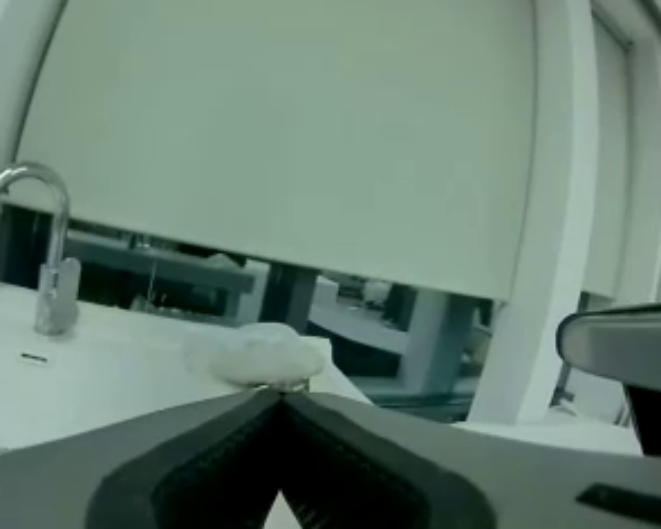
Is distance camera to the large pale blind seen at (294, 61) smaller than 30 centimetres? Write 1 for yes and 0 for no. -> 0
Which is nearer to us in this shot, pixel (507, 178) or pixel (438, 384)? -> pixel (507, 178)
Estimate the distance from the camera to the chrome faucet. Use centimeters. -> 37.6 centimetres
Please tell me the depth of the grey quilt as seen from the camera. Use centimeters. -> I don't see any grey quilt in this image.
